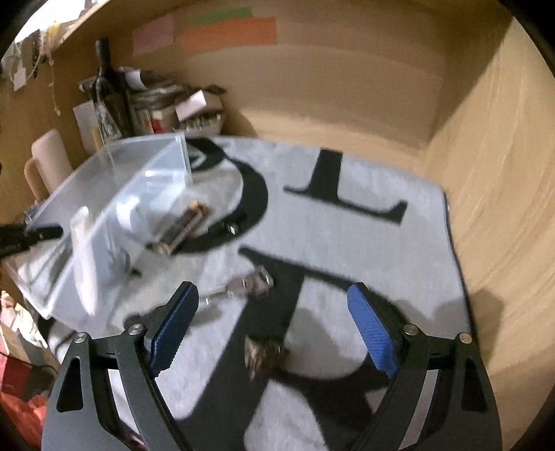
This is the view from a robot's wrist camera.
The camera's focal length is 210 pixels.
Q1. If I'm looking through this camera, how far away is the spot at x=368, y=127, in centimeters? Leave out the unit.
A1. 34.9

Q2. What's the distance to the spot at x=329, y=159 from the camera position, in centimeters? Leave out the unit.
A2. 33.7

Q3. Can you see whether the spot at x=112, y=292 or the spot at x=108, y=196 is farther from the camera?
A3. spot at x=108, y=196

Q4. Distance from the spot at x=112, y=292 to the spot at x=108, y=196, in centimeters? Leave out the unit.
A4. 20.3

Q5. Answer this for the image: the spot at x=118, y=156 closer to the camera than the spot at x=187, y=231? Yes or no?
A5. no

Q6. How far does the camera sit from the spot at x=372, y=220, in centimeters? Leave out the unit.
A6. 24.5

